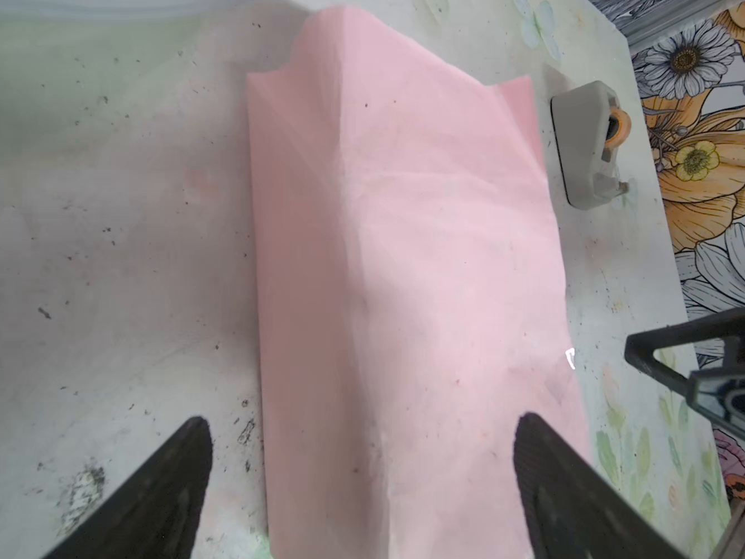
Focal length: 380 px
1. I want to touch the paper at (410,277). How should I move, in my own frame? I need it in mm. Roughly is fine. Positive means right and up and forward.
(+17, +11, +52)
